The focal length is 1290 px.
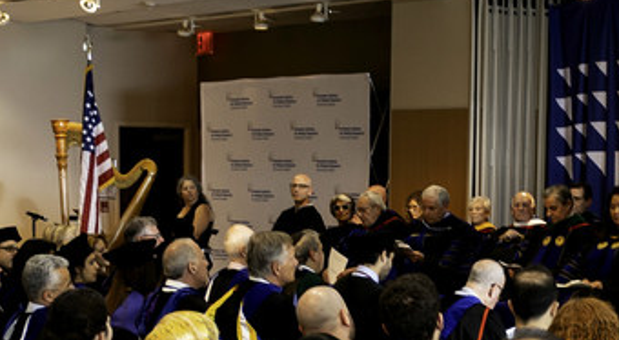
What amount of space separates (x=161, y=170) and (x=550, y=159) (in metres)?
6.92

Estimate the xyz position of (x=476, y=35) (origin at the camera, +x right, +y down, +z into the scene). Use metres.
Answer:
(1.49, -1.21, 11.56)

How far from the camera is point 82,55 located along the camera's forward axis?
16.5 meters

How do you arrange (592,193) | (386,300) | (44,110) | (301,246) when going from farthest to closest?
(44,110), (592,193), (301,246), (386,300)

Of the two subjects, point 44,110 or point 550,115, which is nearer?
point 550,115

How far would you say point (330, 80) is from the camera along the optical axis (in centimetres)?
1342

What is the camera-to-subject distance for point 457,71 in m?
11.7

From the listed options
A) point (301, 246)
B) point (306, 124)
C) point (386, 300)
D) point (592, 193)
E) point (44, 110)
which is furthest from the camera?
point (44, 110)

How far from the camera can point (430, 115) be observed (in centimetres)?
1198

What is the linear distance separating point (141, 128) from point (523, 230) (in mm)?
7967

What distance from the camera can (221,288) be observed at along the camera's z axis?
20.9ft

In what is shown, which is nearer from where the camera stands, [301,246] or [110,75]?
[301,246]

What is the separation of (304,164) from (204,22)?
7.72 feet

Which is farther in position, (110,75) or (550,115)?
(110,75)

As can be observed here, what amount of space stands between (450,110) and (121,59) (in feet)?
20.4

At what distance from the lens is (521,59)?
11.8 meters

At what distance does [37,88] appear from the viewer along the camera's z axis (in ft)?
53.4

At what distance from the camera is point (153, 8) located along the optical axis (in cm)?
1410

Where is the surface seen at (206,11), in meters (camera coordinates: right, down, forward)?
(-1.09, -1.69, 14.00)

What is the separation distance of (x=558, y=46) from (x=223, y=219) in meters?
4.97

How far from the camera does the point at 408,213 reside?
11.6 meters

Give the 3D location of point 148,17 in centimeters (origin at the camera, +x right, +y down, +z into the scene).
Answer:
(-182, -173, 1494)

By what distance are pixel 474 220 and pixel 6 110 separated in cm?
771
